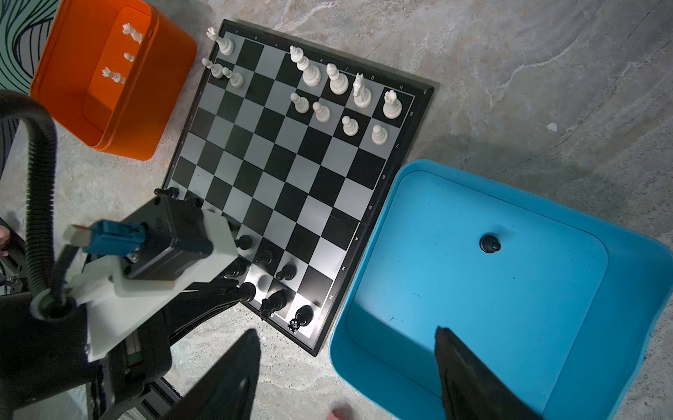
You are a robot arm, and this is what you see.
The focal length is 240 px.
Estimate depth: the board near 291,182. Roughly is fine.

26 cm

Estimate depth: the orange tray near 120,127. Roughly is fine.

30 cm

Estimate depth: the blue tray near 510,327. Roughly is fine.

21 cm

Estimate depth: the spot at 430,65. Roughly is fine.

24 cm

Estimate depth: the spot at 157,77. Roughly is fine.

31 cm

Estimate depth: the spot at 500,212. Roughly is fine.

22 cm

